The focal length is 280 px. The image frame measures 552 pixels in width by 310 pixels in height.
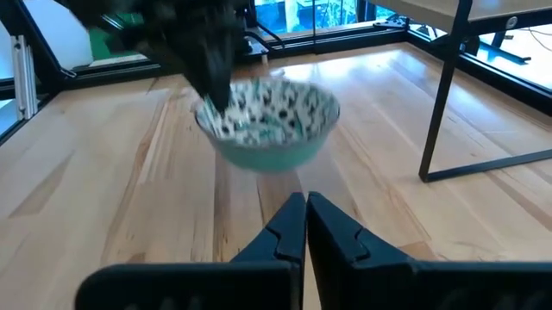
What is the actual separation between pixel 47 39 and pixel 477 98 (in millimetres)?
716

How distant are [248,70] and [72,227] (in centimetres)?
39.0

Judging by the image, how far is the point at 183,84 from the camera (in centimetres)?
52.0

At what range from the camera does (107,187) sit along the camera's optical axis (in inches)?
12.10

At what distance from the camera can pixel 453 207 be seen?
9.62 inches

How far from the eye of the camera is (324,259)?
7.5 centimetres

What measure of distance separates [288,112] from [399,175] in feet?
0.423

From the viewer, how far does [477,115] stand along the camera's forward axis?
0.354 metres

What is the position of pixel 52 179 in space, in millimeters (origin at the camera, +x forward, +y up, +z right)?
(327, -29, -270)

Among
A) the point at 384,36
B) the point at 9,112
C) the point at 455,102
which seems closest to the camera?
the point at 455,102

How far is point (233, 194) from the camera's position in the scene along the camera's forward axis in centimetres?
28.3

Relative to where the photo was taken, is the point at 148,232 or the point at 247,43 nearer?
the point at 148,232

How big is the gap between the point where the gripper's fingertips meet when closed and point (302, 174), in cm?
18.9

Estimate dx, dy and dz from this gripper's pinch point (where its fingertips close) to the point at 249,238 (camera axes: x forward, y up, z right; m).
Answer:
(0.129, -0.053, -0.038)

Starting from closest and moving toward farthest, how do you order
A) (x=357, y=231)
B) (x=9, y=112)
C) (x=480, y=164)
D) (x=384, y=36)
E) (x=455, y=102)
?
(x=357, y=231) → (x=480, y=164) → (x=455, y=102) → (x=9, y=112) → (x=384, y=36)

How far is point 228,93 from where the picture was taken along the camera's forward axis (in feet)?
0.846

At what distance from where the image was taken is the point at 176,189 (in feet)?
0.968

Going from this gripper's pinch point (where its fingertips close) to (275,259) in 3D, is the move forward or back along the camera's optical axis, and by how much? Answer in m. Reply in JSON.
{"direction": "back", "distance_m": 0.051}

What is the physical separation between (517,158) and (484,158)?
30mm

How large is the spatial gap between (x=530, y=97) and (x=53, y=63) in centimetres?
76.2

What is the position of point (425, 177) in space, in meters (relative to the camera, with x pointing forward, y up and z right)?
(0.270, -0.022, 0.139)

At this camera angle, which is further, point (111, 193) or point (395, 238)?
point (111, 193)

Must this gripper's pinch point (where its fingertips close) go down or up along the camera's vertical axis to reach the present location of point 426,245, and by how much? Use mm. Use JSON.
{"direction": "down", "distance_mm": 53}

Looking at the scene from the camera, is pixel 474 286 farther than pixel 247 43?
No

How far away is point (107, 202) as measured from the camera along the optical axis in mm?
289

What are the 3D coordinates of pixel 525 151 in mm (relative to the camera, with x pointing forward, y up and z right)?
(292, 3, 256)

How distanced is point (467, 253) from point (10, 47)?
70.1 centimetres
